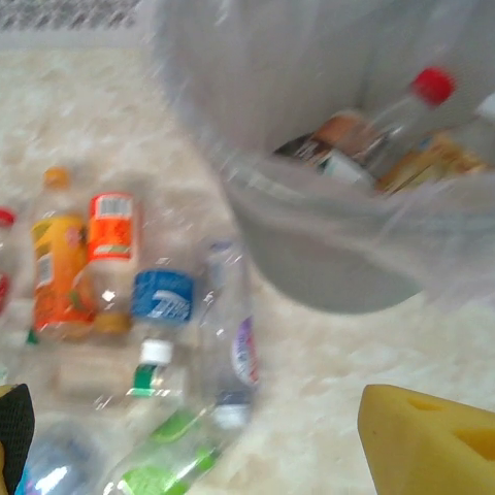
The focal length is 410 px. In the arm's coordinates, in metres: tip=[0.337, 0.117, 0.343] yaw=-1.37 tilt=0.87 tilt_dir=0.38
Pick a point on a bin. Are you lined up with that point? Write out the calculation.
Bin: pixel (327, 272)
Spot straight below the gripper: (264, 419)
Offset right in the image ≈ 0.060 m
Offset up in the image ≈ 0.099 m
Image right, in the arm's axes = (cos(yaw), sin(yaw)) = (cos(-1.37), sin(-1.37)) = (0.199, -0.980)
Image up, in the arm's axes = (-sin(yaw), cos(yaw)) = (0.980, 0.199)
Move = offset right × image right + offset up × image up = 0.060 × (0.199, -0.980) + 0.099 × (0.980, 0.199) = (0.109, -0.039) m
New position = tip + move = (0.337, 0.117) + (0.109, -0.039) = (0.446, 0.078) m
Distance to move = √(0.109² + (-0.039)²) = 0.116 m
Lined up (within 0.02 m)? 0.116 ≥ 0.02, so no
